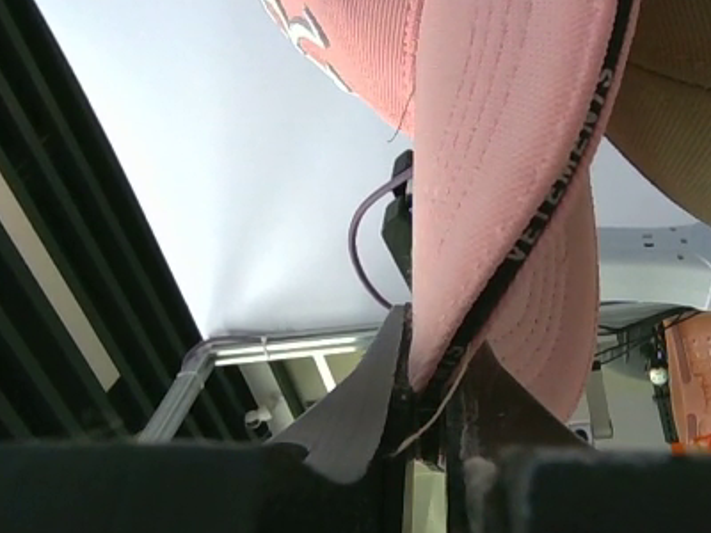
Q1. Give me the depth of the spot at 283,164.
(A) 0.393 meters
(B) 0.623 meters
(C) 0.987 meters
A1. C

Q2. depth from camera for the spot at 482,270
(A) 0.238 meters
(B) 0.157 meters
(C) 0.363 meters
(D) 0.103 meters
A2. D

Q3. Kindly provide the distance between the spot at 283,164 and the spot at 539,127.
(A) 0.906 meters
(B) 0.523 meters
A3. A

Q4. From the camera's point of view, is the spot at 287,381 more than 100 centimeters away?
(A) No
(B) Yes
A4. B

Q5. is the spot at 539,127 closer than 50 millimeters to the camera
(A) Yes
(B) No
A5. B

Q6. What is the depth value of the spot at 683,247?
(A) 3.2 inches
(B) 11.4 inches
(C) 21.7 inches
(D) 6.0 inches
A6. C

